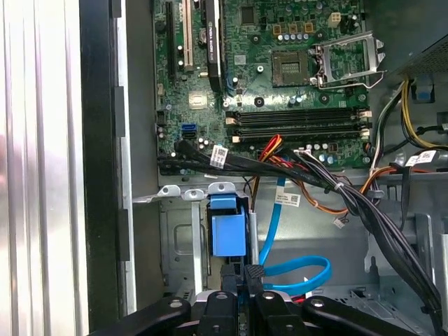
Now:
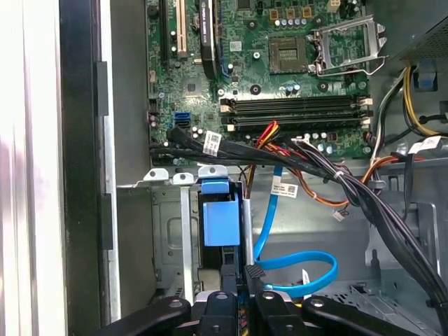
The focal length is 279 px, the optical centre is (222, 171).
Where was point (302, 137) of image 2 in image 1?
[304, 148]
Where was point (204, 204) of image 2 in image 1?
[213, 217]
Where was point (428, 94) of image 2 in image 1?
[425, 105]
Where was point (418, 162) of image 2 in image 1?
[414, 175]
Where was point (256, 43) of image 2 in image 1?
[260, 57]
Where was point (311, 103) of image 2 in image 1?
[312, 115]
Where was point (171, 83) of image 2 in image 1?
[177, 96]
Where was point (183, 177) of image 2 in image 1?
[194, 193]
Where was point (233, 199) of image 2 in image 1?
[239, 212]
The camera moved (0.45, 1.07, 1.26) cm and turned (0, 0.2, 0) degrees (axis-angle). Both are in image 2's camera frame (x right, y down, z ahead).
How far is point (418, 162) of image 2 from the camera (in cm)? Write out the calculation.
Same point in image 1: (414, 175)
Lens distortion: small
With the camera's turn undone = (414, 175) rotated by (0, -0.2, 0) degrees = (413, 175)
Parallax in y = 175 - 162 = 13 px
Pixels from centre = 175 - 171 = 4 px
Depth = (focal length · move down - pixels from centre · move ahead) / parallax = (279 · 1.07 - 4 · 1.26) / 13 = (298.53 - 5.04) / 13 = 293.49 / 13 = 22.6 cm
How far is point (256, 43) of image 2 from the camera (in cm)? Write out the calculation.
Same point in image 1: (260, 57)
Lens distortion: small
With the camera's turn undone = (260, 57) rotated by (0, -0.2, 0) degrees = (259, 57)
Parallax in y = 57 - 43 = 14 px
Pixels from centre = 57 - 171 = -114 px
Depth = (focal length · move down - pixels from centre · move ahead) / parallax = (279 · 1.07 - (-114) · 1.26) / 14 = (298.53 - (-143.64)) / 14 = 442.17 / 14 = 31.6 cm
